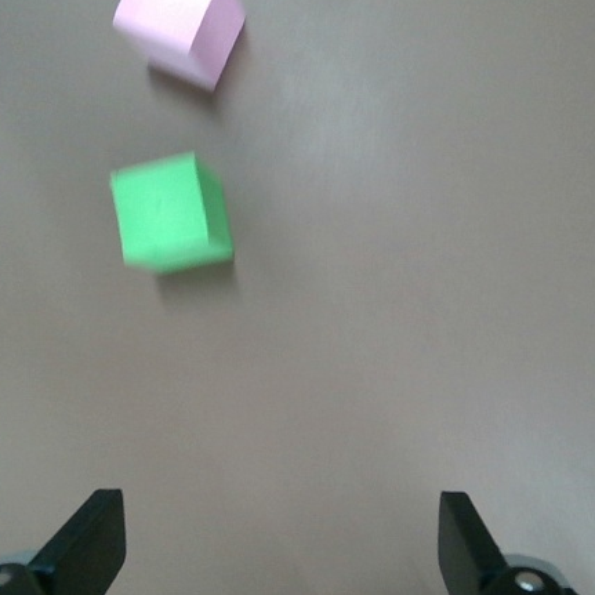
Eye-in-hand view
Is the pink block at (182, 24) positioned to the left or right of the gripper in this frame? left
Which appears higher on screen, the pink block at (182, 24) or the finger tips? the pink block at (182, 24)
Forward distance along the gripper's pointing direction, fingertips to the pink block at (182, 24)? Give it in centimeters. 22.0 centimetres
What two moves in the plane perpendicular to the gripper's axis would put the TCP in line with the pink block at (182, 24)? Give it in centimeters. left by 8.0 centimetres, up by 24.5 centimetres
